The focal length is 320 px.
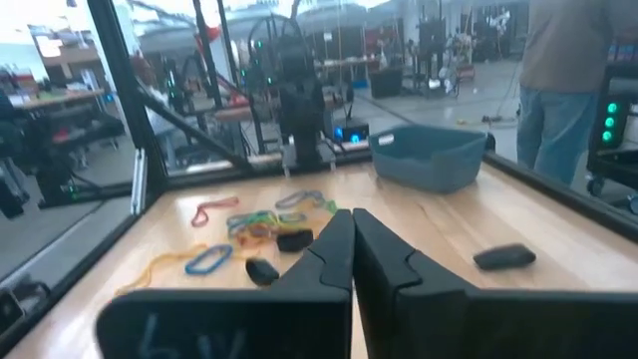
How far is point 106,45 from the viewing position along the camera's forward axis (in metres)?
0.64

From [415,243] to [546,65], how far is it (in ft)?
4.30

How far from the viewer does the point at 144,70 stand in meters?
0.72

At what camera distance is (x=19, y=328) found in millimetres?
364

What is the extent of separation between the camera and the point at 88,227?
0.61m

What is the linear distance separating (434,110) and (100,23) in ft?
10.97

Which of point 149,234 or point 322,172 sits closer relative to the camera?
point 149,234

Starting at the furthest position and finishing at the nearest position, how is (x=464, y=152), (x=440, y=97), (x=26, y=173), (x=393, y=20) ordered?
(x=440, y=97), (x=393, y=20), (x=26, y=173), (x=464, y=152)

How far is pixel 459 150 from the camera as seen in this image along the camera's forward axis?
0.52m

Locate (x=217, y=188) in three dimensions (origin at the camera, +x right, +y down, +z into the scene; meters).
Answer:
(-0.226, 0.024, 0.732)

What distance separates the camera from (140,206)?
0.67 metres

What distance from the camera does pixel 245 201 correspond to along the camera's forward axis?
64.3 centimetres

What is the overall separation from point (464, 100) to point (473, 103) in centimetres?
17.8

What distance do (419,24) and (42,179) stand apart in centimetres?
396.0

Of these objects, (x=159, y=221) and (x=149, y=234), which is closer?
(x=149, y=234)

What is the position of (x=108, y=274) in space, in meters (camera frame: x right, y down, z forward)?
(-0.300, 0.138, 0.458)

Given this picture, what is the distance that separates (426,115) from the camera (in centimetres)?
334.3
